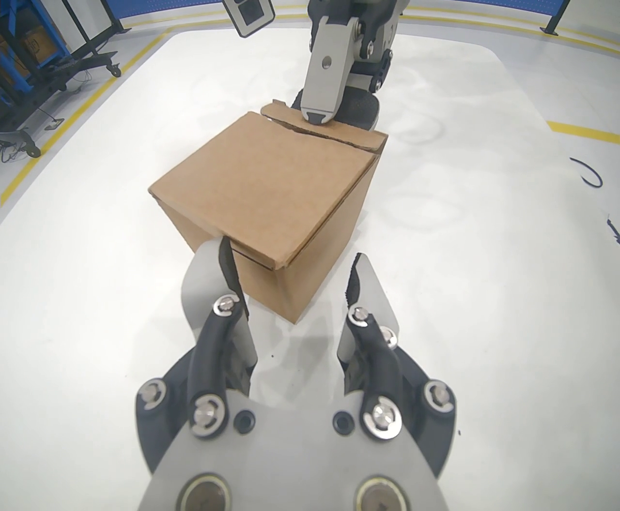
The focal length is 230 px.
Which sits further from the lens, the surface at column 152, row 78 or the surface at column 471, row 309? That's the surface at column 152, row 78.
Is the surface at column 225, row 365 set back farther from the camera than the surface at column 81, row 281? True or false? false
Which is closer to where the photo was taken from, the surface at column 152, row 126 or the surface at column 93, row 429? Going with the surface at column 93, row 429.
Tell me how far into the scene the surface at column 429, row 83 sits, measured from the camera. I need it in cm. I'd say 30.4 cm.
